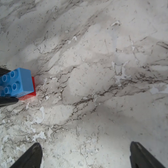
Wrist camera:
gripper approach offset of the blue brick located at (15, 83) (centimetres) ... 6.9
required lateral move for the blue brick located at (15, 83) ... left
